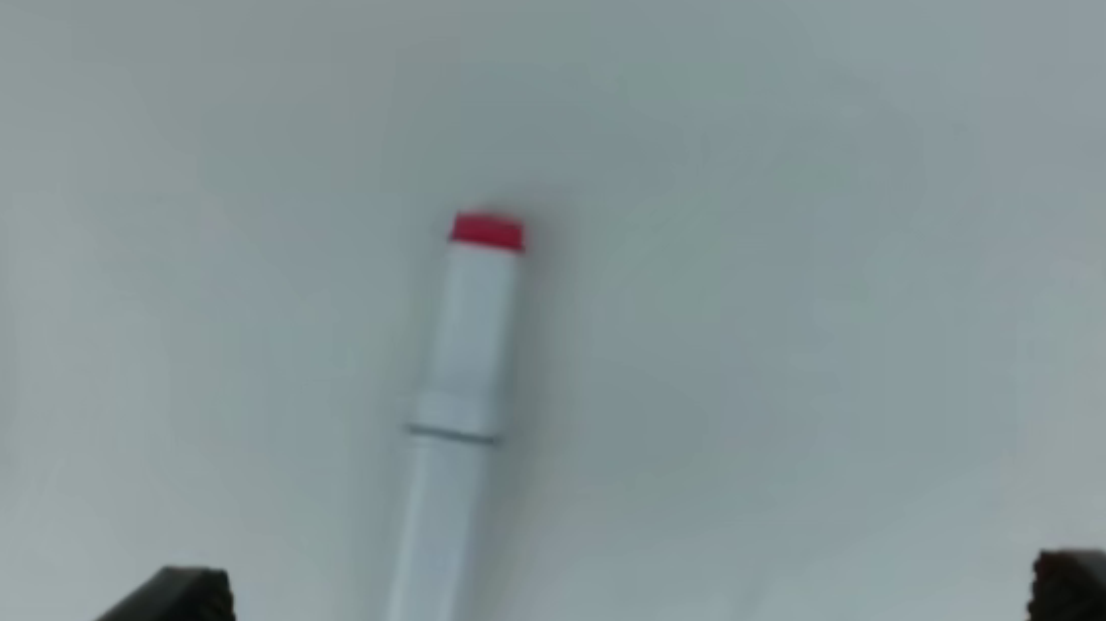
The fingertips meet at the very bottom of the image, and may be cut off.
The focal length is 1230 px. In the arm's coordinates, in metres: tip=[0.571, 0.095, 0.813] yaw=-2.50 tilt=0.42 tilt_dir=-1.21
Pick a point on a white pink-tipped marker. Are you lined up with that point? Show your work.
White pink-tipped marker: pixel (459, 451)
Going straight down, the gripper lands at: (556, 473)
Offset right in the picture ≈ -0.017 m
Offset up in the picture ≈ 0.006 m
Picture right, in the arm's axes = (cos(yaw), sin(yaw)) = (cos(-2.50), sin(-2.50)) = (-0.801, -0.598)
Picture up, in the arm's axes = (-sin(yaw), cos(yaw)) = (0.598, -0.801)
Move = offset right × picture right + offset up × picture up = -0.017 × (-0.801, -0.598) + 0.006 × (0.598, -0.801) = (0.017, 0.005) m
New position = tip + move = (0.571, 0.095) + (0.017, 0.005) = (0.588, 0.100) m
Length of the move = √(0.017² + 0.005²) = 0.018 m
Lined up (within 0.02 m)? 0.018 < 0.02, so yes
